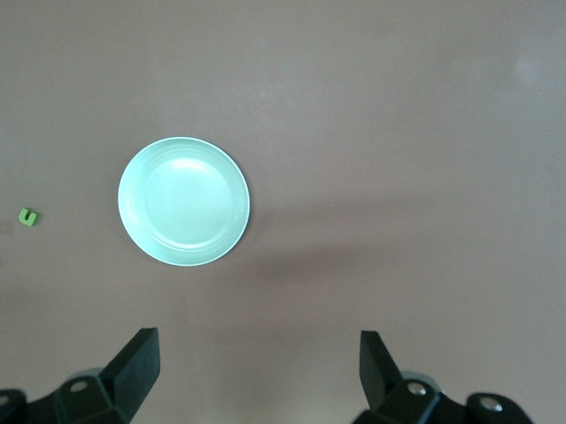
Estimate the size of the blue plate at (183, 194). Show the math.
Real span ≈ 19.9 cm
Opposite edges: (118, 201), (249, 201)
Span in the image = 249 - 118 = 131 px
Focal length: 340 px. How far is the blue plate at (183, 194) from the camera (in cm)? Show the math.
Distance from the camera = focal length * real span / span in the image = 340 * 19.9 / 131 = 51.6 cm
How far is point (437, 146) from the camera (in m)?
0.530
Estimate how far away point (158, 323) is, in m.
0.579
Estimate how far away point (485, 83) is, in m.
0.514
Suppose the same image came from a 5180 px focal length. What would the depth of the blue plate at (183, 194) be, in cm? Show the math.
Distance from the camera = focal length * real span / span in the image = 5180 * 19.9 / 131 = 786.9 cm
